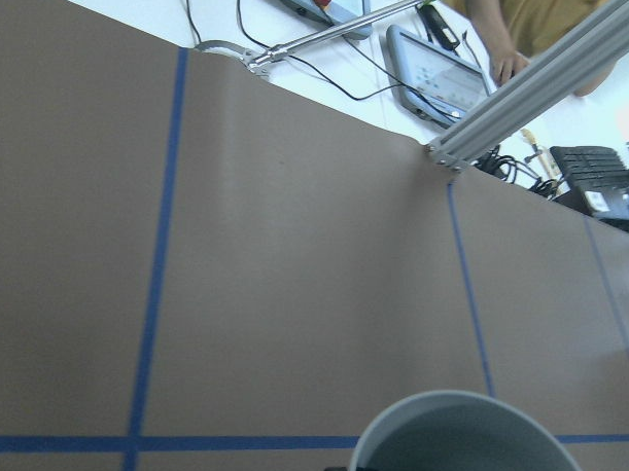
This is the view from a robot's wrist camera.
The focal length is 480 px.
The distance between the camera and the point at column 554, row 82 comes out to 0.573 meters.
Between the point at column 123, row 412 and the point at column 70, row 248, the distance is 0.127 meters.
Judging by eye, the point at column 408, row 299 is 0.540 meters from the camera.
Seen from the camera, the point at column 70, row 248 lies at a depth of 0.360 meters.
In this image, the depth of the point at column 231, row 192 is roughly 0.467 meters.
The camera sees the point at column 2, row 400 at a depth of 0.295 meters.
